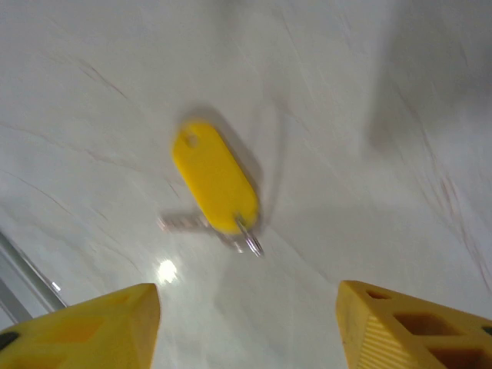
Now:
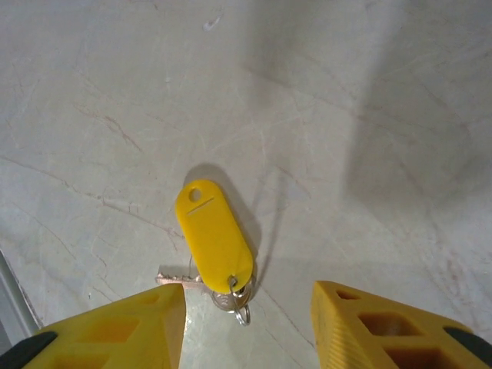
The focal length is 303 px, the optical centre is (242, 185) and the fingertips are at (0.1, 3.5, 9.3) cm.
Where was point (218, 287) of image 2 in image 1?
[226, 228]
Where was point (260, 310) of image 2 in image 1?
[269, 247]
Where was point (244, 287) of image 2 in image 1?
[250, 224]
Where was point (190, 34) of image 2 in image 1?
out of view
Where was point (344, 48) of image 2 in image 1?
out of view
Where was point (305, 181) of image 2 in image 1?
[305, 118]
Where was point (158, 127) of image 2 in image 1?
[143, 71]
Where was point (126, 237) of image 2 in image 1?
[124, 190]
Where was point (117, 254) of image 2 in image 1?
[116, 206]
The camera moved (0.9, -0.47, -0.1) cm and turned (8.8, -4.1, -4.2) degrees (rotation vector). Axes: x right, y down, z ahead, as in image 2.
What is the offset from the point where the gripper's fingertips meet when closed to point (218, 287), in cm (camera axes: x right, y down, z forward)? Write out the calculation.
Same point in image 1: (226, 228)
Lens distortion: small
Without the rotation = (226, 228) rotated by (-8.8, 4.1, 4.2) degrees = (243, 276)
Disparity in x = 243 - 218 = 25 px
Pixels from centre = 243 - 242 = 1 px
Depth = (focal length · move right - pixels from centre · move ahead) / disparity = (303 · 0.9 - 1 · (-0.1)) / 25 = (272.7 - (-0.1)) / 25 = 272.8 / 25 = 10.9 cm
Right of the camera = (x - centre x) · depth / focal length = (218 - 242) · 10.9 / 303 = -0.9 cm
Down from the camera = (y - centre y) · depth / focal length = (287 - 185) · 10.9 / 303 = 3.7 cm
From the fingertips = (right, down, depth) - fingertips = (-0.9, 3.7, 10.9) - (0.1, 3.5, 9.3) = (-1.0, 0.2, 1.6) cm
Between the fingers? maybe
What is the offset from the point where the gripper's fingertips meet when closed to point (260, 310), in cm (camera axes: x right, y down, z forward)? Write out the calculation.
Same point in image 1: (269, 247)
Lens distortion: small
Without the rotation = (269, 247) rotated by (-8.8, 4.1, 4.2) degrees = (286, 301)
Disparity in x = 286 - 260 = 26 px
Pixels from centre = 286 - 242 = 44 px
Depth = (focal length · move right - pixels from centre · move ahead) / disparity = (303 · 0.9 - 44 · (-0.1)) / 26 = (272.7 - (-4.4)) / 26 = 277.1 / 26 = 10.7 cm
Right of the camera = (x - centre x) · depth / focal length = (260 - 242) · 10.7 / 303 = 0.6 cm
Down from the camera = (y - centre y) · depth / focal length = (310 - 185) · 10.7 / 303 = 4.4 cm
From the fingertips = (right, down, depth) - fingertips = (0.6, 4.4, 10.7) - (0.1, 3.5, 9.3) = (0.5, 0.9, 1.4) cm
Between the fingers? maybe
